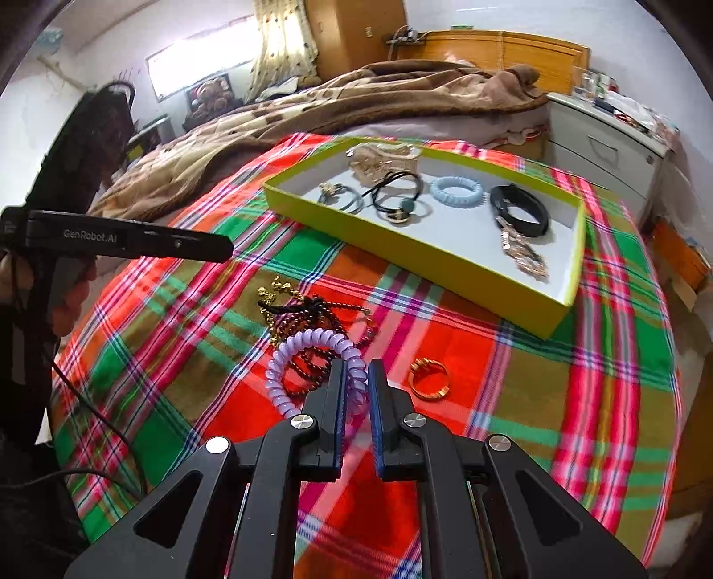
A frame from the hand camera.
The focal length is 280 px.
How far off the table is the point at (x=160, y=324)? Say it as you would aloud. Zero inches
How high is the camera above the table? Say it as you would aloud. Five inches
